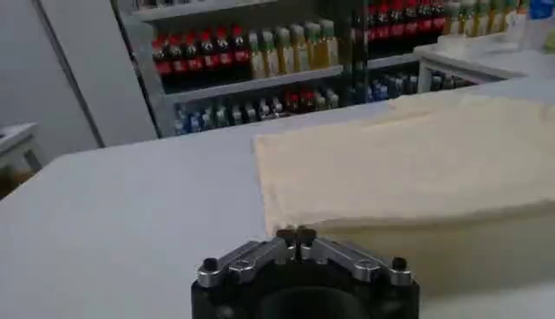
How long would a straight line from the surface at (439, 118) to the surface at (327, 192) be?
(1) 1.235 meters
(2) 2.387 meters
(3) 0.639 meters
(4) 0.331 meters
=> 4
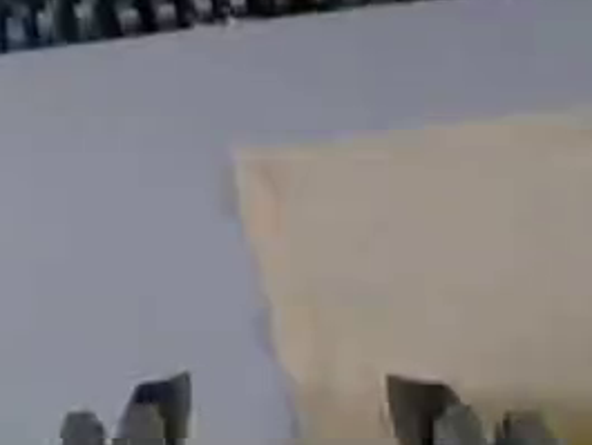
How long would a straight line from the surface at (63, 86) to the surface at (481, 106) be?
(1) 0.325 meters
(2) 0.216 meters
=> 1
